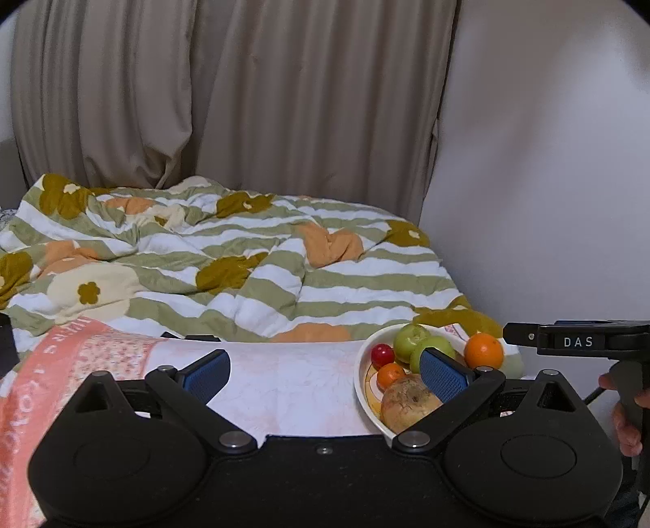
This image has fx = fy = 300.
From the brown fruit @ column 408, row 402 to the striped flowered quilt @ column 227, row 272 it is 603 mm.
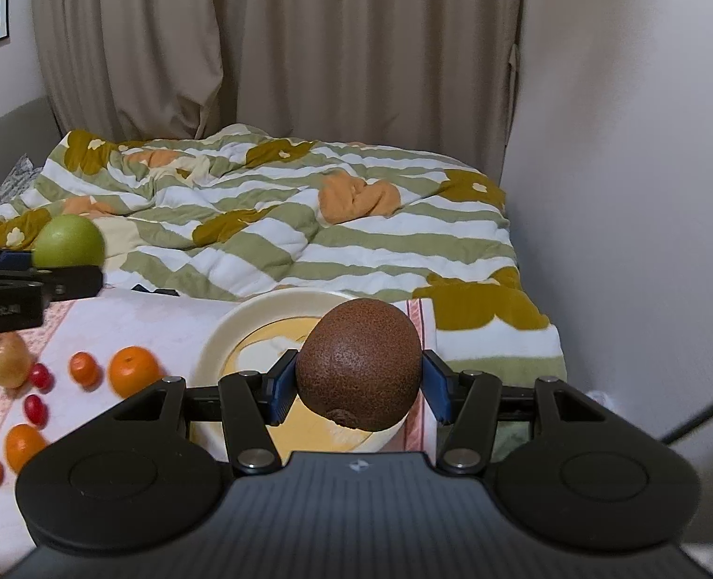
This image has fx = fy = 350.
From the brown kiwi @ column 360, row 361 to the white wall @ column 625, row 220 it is 685 mm.
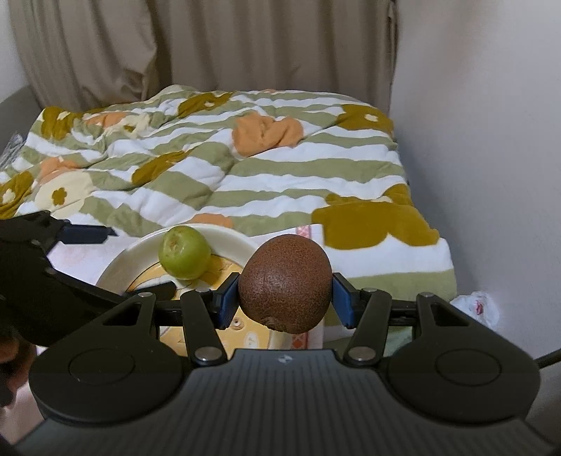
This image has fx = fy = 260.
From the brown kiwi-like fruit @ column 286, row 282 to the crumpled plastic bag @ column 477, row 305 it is 577 mm.
